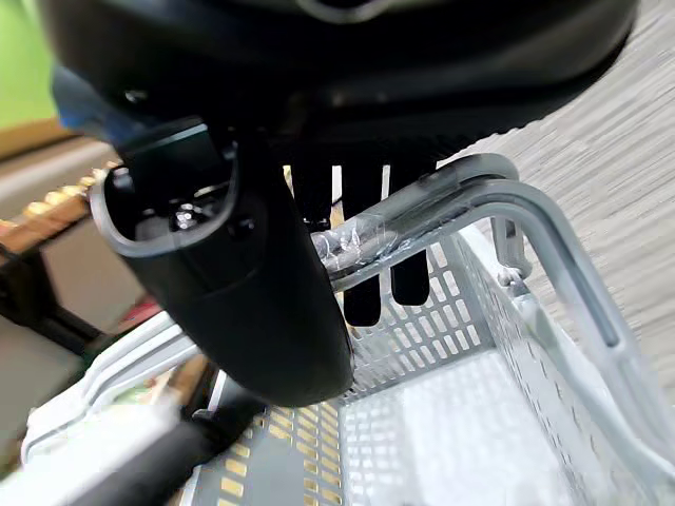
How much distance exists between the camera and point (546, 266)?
0.086 m

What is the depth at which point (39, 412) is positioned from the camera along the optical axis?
13.4 cm

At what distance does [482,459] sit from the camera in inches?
12.00

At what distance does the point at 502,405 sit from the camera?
12.47 inches

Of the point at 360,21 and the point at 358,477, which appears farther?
the point at 358,477

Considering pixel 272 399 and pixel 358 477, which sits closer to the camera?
pixel 272 399

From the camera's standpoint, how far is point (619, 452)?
0.323ft

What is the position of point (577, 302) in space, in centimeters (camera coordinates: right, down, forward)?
(6.2, 1.0, 8.1)

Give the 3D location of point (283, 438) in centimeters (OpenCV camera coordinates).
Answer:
(-5.6, 18.6, 33.8)

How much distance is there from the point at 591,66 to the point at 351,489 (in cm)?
41.1

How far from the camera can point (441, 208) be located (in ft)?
0.274

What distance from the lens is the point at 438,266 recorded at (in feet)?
1.127

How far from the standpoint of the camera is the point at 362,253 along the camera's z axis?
8.8cm

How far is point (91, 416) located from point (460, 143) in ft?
0.568

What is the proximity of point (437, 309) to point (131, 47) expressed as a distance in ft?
1.140

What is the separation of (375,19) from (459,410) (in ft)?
1.232

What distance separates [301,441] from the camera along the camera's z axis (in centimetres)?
35.8

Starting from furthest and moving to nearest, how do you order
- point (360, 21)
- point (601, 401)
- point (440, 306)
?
point (440, 306) > point (601, 401) > point (360, 21)

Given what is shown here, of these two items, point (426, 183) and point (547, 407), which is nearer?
point (426, 183)

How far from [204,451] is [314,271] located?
0.486 ft

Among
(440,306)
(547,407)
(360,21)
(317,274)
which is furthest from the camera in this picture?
(440,306)

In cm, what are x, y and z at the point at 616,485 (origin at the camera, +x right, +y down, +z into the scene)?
(13.2, 10.5, 14.6)
